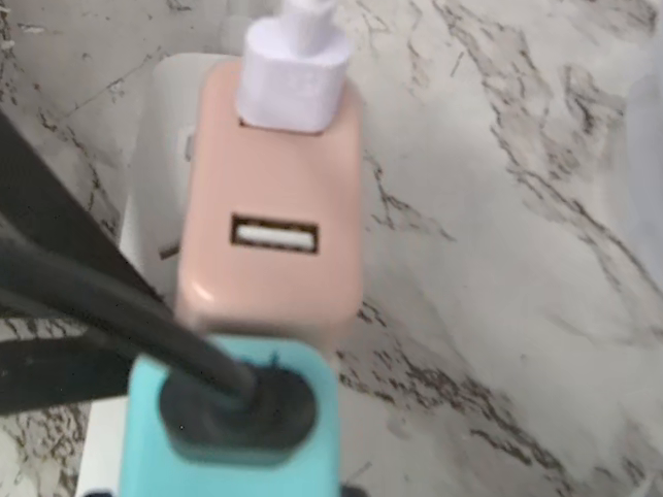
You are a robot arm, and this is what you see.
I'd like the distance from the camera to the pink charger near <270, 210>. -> The depth is 3.7 in.
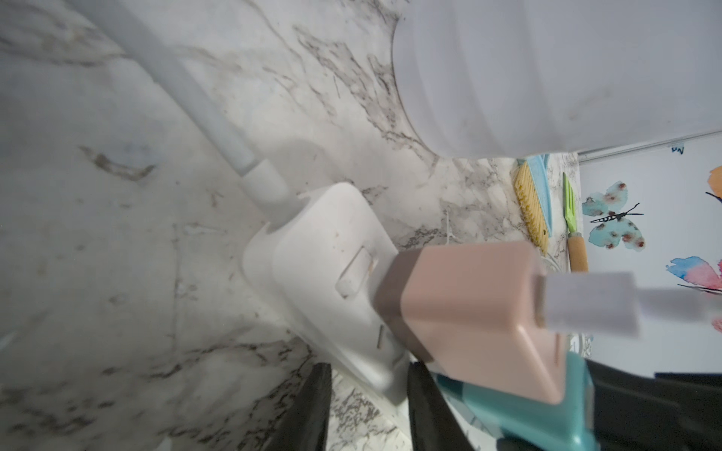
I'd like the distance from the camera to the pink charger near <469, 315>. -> The depth is 2.4 in.
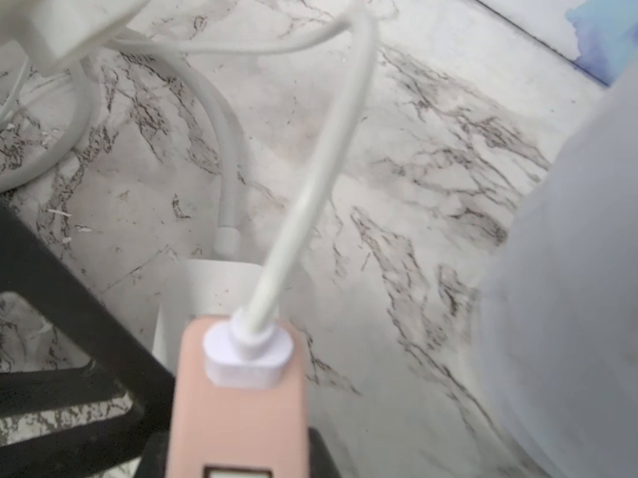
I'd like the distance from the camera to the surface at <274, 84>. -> The depth is 8.6 in.
